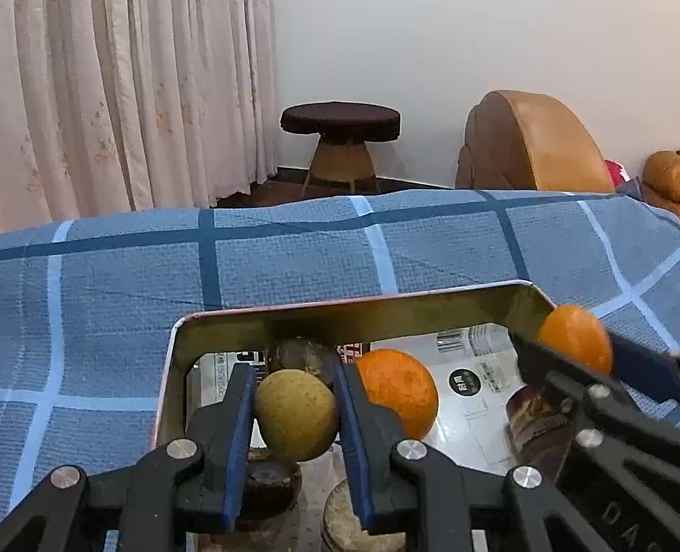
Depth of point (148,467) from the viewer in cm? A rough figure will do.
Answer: The camera is 7 cm from point (148,467).
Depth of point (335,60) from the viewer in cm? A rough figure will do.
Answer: The camera is 212 cm from point (335,60).
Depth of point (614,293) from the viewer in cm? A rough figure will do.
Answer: The camera is 25 cm from point (614,293).
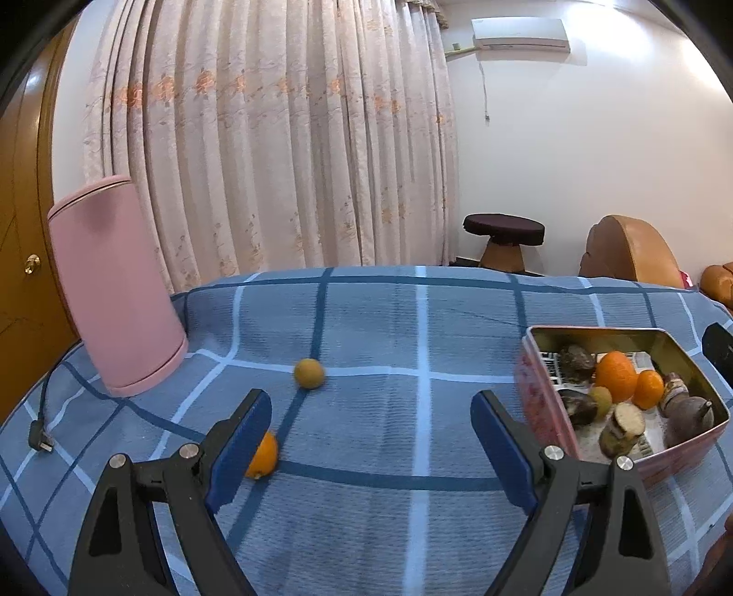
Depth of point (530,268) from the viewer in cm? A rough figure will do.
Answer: The camera is 221 cm from point (530,268).
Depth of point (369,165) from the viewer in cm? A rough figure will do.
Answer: The camera is 134 cm from point (369,165).
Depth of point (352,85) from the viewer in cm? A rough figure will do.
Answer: The camera is 105 cm from point (352,85).
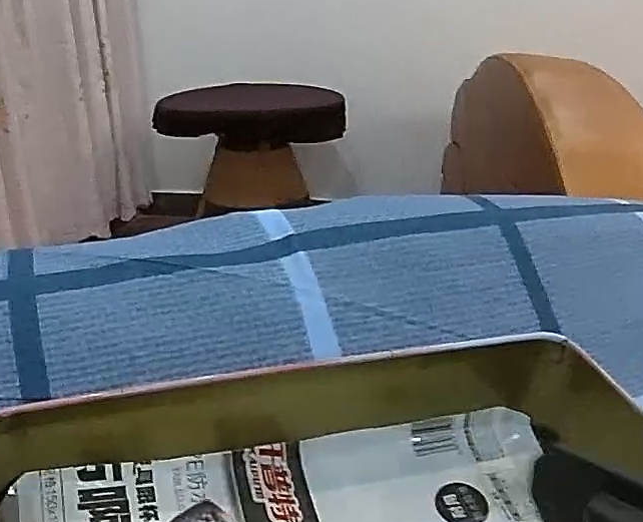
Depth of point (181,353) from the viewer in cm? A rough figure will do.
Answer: The camera is 21 cm from point (181,353).
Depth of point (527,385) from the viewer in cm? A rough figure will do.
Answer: The camera is 22 cm from point (527,385).
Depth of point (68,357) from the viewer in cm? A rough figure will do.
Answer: The camera is 20 cm from point (68,357).
